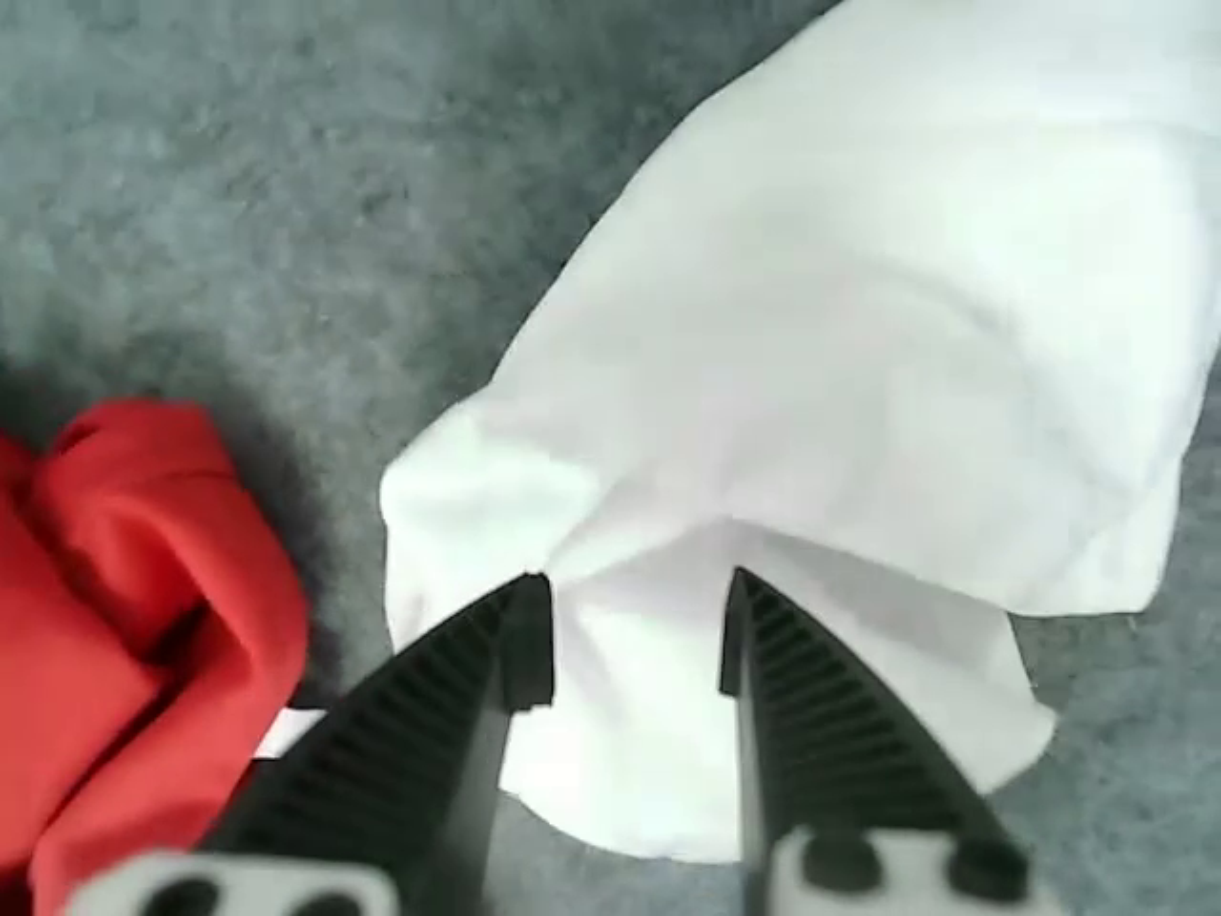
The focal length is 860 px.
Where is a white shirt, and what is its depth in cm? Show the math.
Pixel: (859, 325)
Opposite edges: (422, 431), (1191, 431)
Apparent size = 1191 - 422 = 769 px
True size ≈ 16.7 cm
Depth = focal length * true size / apparent size = 860 * 16.7 / 769 = 18.7 cm
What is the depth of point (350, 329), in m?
0.203
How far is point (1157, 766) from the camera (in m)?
0.228
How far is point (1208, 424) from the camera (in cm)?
20.3
